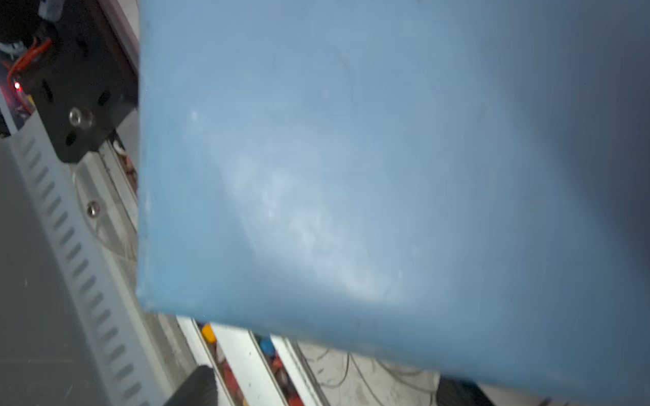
Say the depth of the surface at (399, 167). A rough figure will do. The distance between the lens and the surface at (399, 167) is 7 cm.
Is the surface at (444, 22) nearer than 4 cm to the camera or not? no
Compute the norm of the vector from the surface at (554, 152) to the surface at (444, 22). A rough figure will do. Straight-line distance, the surface at (554, 152) to the surface at (444, 22): 3 cm.
Along the viewing direction, how far away is the surface at (3, 286)? A rough figure will do. From the lens, the surface at (3, 286) is about 25 cm away.
depth of the surface at (554, 152)
A rough figure will do. Relative to the camera, the surface at (554, 152) sits at a depth of 6 cm.
